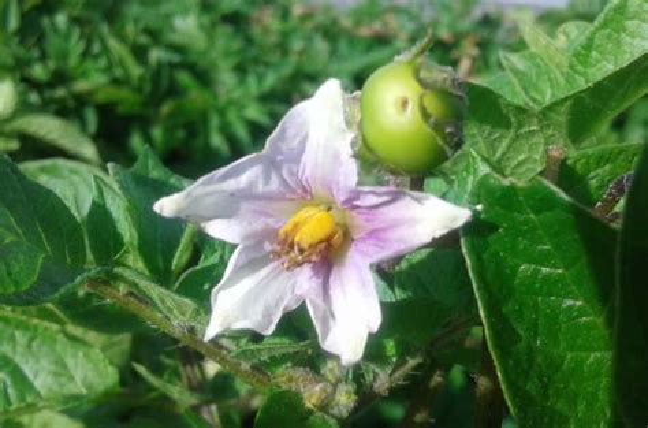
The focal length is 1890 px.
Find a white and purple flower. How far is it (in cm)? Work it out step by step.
Location: (308, 227)
Opposite edges: (160, 214), (469, 216)
Size in the image = √((469 - 160)² + (216 - 214)²) = 309 px
Physical size ≈ 3.5 cm
Depth = focal length · physical size / size in the image = 1890 · 3.5 / 309 = 21.4 cm
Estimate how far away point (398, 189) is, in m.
0.207
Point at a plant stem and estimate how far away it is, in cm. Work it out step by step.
Location: (182, 335)
Opposite edges: (88, 282), (270, 386)
Size in the image = √((270 - 88)² + (386 - 282)²) = 210 px
Physical size ≈ 2.5 cm
Depth = focal length · physical size / size in the image = 1890 · 2.5 / 210 = 22.5 cm
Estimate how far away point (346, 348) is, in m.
0.207
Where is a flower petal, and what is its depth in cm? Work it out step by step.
Location: (235, 201)
Opposite edges: (155, 209), (298, 194)
Size in the image = √((298 - 155)² + (209 - 194)²) = 144 px
Physical size ≈ 1.6 cm
Depth = focal length · physical size / size in the image = 1890 · 1.6 / 144 = 21.0 cm
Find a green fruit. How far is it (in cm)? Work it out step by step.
Location: (406, 119)
Opposite edges: (380, 67), (431, 168)
Size in the image = √((431 - 380)² + (168 - 67)²) = 113 px
Physical size ≈ 1.2 cm
Depth = focal length · physical size / size in the image = 1890 · 1.2 / 113 = 20.1 cm
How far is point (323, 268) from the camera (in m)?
0.217
